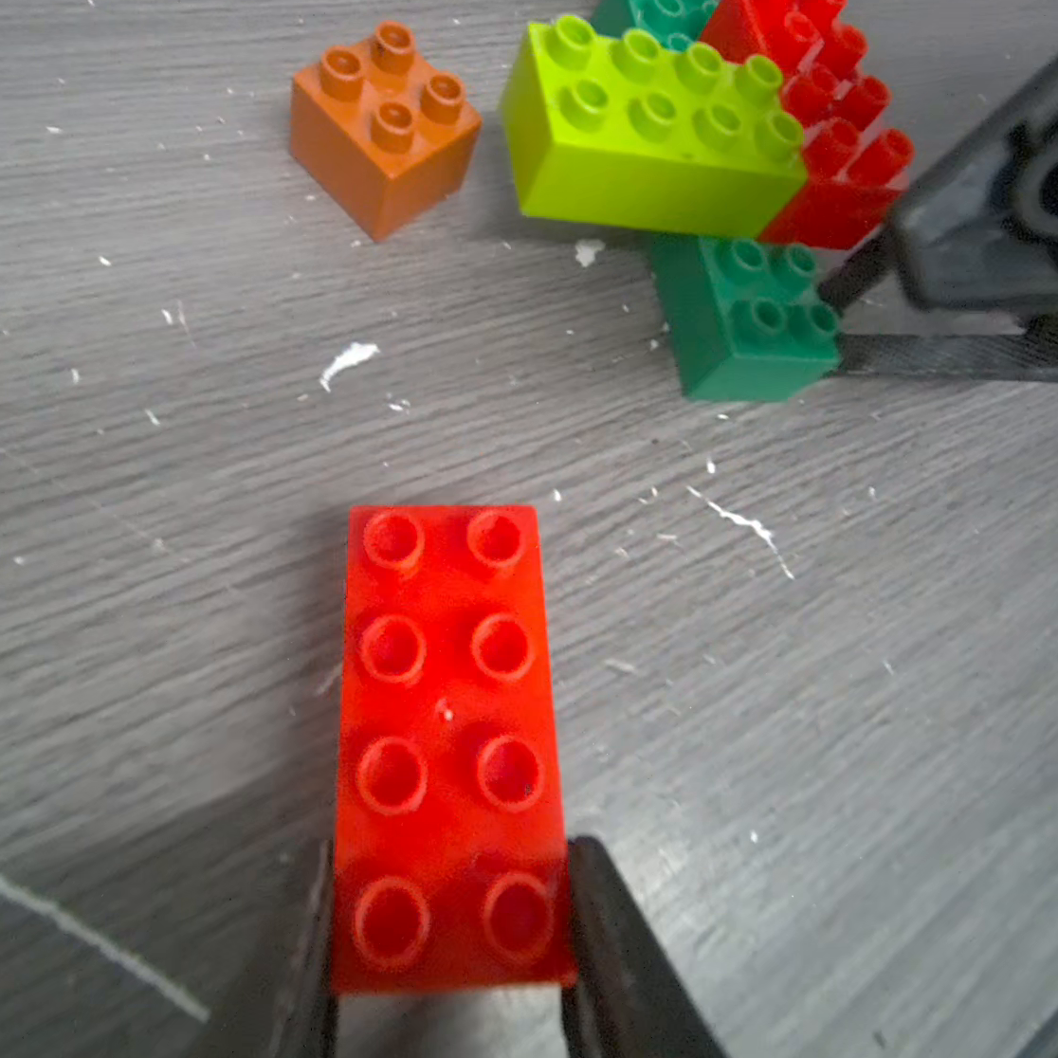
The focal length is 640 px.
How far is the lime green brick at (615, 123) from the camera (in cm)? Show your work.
Physical span ~ 6.6 cm
Edge pixels: (500, 109), (799, 147)
Apparent span = sqrt((799 - 500)**2 + (147 - 109)**2) = 301 px
Distance = focal length * physical span / apparent span = 640 * 6.6 / 301 = 14.0 cm
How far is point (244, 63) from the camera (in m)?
0.157
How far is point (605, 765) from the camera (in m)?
0.124
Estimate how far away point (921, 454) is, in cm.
18.0
